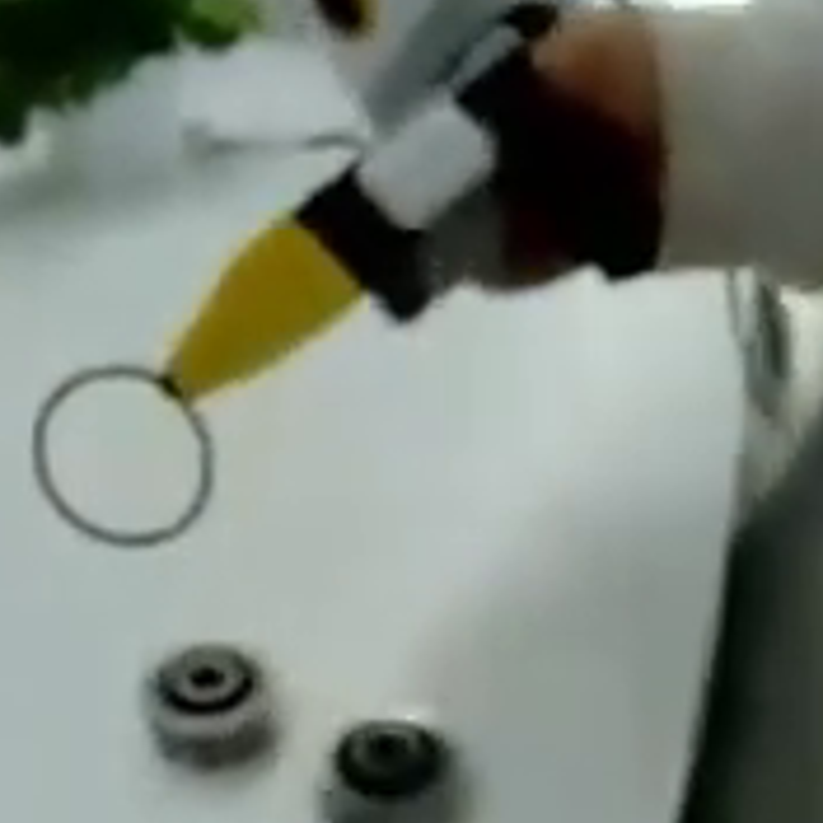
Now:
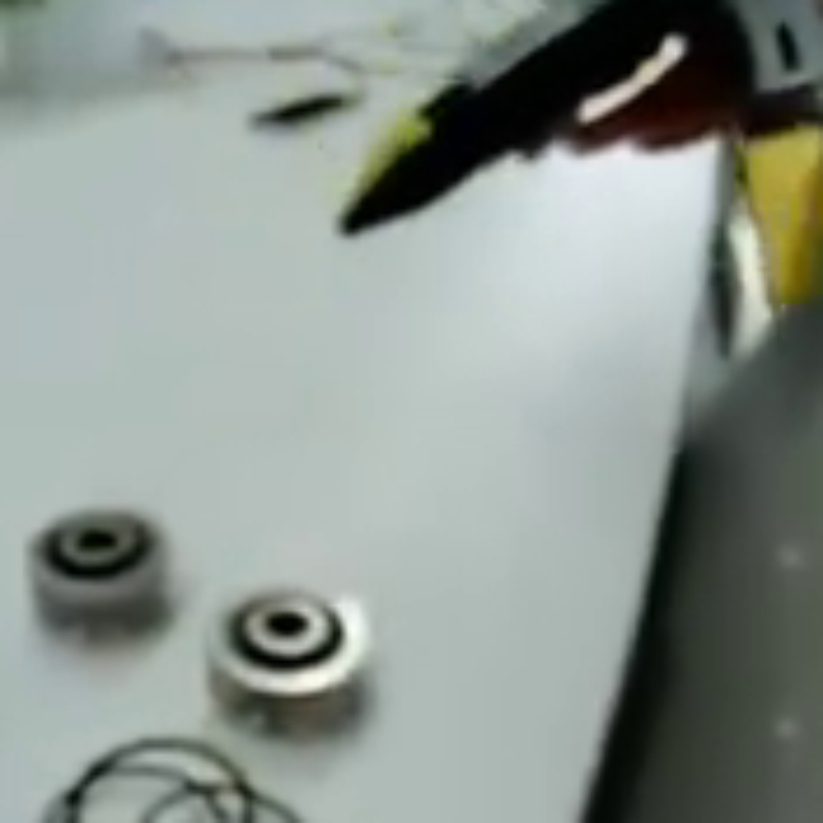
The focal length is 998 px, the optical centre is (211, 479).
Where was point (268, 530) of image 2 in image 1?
[361, 650]
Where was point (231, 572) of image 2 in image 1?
[330, 694]
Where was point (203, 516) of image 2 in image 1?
[299, 640]
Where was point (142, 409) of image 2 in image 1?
[229, 533]
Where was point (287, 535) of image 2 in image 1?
[378, 654]
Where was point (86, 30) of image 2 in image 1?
[131, 128]
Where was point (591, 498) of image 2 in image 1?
[655, 592]
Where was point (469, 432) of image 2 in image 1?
[538, 535]
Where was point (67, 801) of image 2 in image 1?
out of view
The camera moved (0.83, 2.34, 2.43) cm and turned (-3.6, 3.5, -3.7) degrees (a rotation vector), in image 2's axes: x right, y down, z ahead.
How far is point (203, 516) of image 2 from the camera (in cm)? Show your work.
Same point in image 1: (299, 640)
Lens distortion: small
With the camera's turn undone = (299, 640) rotated by (3.6, -3.5, 3.7) degrees = (229, 579)
Shift in y = 579 − 516 = 63 px
Pixels from centre = 579 − 479 = 100 px
Depth = (focal length × move down − pixels from centre × move ahead) / shift = (998 × 2.34 − 100 × 2.43) / 63 = (2335.32 − 243) / 63 = 2092.32 / 63 = 33.2 cm
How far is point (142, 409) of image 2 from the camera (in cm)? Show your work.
Same point in image 1: (229, 533)
Lens distortion: small
With the camera's turn undone = (229, 533) rotated by (3.6, -3.5, 3.7) degrees = (167, 469)
Shift in y = 469 − 409 = 60 px
Pixels from centre = 469 − 479 = -10 px
Depth = (focal length × move down − pixels from centre × move ahead) / shift = (998 × 2.34 − (-10) × 2.43) / 60 = (2335.32 − (-24.3)) / 60 = 2359.62 / 60 = 39.3 cm
